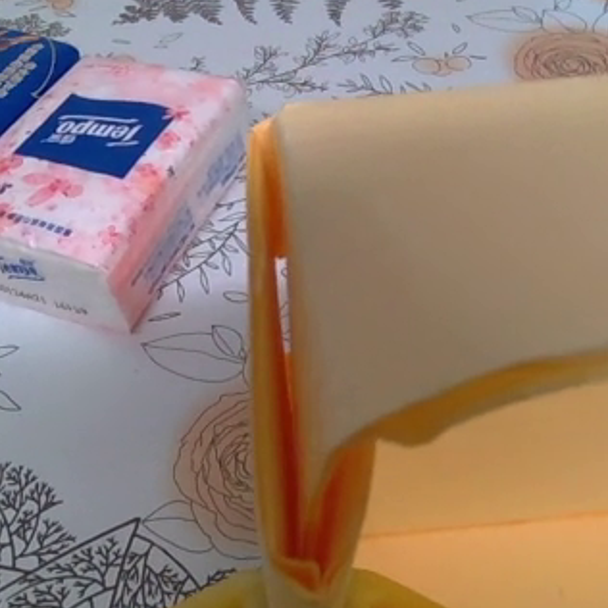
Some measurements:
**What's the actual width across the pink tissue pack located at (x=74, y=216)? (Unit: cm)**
5.4 cm

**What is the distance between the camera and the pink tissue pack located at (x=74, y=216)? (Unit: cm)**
17.0 cm

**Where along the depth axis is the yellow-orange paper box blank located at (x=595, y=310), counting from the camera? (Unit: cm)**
5.1 cm

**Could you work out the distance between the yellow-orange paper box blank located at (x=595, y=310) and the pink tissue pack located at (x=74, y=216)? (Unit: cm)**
14.0 cm

